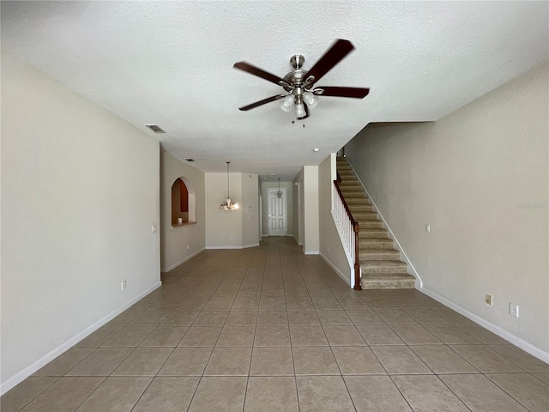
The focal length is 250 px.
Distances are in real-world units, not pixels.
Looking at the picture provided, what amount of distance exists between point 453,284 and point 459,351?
45.8 inches

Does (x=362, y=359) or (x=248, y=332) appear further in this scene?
(x=248, y=332)

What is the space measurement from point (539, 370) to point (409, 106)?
111 inches

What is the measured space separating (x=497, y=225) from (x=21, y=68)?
467 centimetres

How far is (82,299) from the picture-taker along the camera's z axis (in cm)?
271

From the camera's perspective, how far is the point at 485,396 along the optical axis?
1842 mm

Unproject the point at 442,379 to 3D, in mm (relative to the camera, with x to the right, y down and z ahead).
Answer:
(1347, 1395, 2023)

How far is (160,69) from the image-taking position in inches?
85.5

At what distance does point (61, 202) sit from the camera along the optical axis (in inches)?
96.3

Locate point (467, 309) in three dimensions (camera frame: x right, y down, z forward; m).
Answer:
(2.38, 1.28, 3.12)

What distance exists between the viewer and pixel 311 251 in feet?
24.9

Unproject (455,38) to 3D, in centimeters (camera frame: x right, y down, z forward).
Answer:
(132, -122, 184)

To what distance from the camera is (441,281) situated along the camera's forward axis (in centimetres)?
360

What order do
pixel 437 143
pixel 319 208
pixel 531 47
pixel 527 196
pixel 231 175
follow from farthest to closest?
pixel 231 175 → pixel 319 208 → pixel 437 143 → pixel 527 196 → pixel 531 47

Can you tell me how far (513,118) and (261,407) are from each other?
3.41m

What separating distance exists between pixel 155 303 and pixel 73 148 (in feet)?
7.69

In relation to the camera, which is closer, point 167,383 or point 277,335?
point 167,383

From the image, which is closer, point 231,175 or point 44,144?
point 44,144

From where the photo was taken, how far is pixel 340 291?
420 cm

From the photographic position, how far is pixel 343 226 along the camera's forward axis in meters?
5.13

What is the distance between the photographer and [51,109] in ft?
7.72

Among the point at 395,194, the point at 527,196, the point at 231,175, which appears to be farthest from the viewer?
the point at 231,175

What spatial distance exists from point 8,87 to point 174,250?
15.3ft
